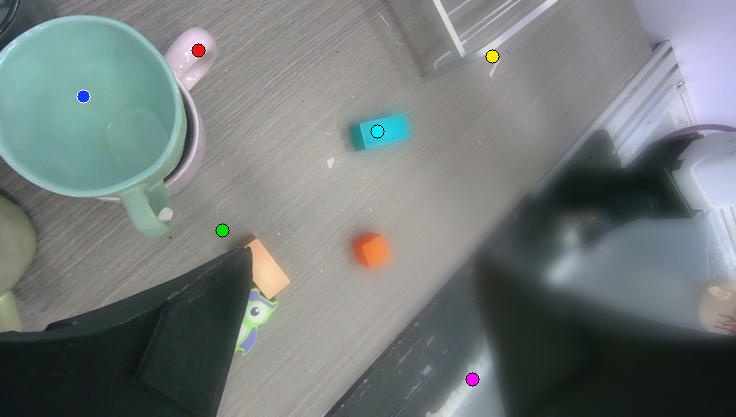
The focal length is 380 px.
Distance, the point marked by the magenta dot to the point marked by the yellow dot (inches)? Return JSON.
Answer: {"answer_in": 15.2}
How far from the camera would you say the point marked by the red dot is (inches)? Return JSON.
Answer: {"answer_in": 9.4}
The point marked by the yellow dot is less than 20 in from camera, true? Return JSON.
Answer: {"answer": true}
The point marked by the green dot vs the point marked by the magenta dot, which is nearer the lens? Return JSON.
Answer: {"answer": "point marked by the green dot"}
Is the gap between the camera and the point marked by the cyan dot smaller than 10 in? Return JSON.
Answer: {"answer": false}
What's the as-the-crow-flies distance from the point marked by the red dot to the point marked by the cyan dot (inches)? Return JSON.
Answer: {"answer_in": 6.5}
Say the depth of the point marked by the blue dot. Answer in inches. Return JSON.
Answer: {"answer_in": 8.5}
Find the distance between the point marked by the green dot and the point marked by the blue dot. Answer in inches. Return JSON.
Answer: {"answer_in": 5.6}
